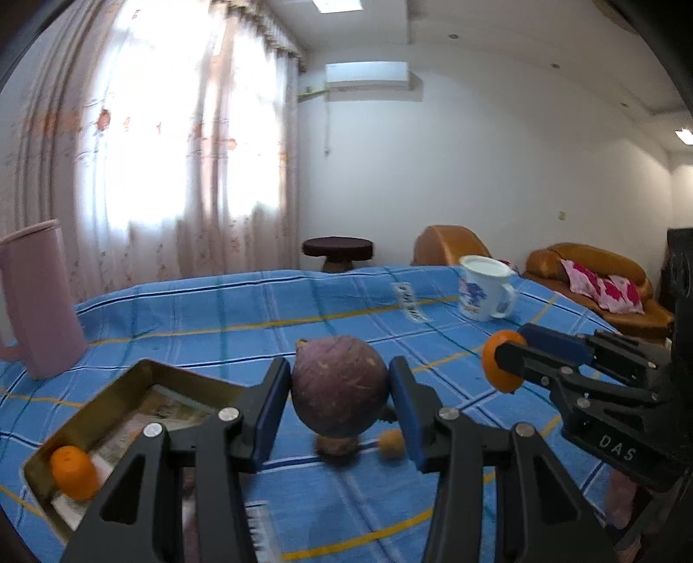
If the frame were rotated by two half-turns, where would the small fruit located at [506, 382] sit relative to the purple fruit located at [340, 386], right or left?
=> right
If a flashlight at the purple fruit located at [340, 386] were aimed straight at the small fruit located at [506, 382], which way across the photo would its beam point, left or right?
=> right
